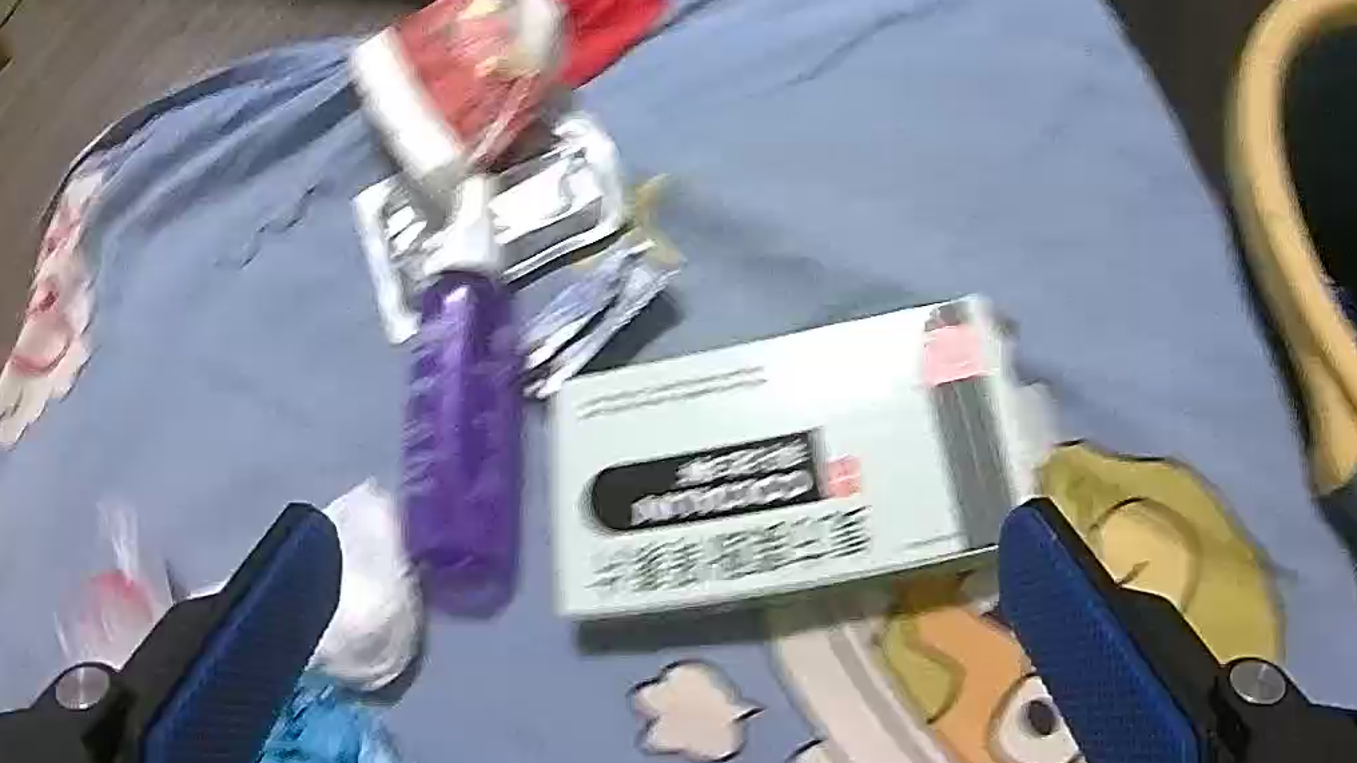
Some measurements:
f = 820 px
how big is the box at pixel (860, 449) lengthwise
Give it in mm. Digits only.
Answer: 128
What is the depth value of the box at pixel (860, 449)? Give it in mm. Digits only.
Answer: 208
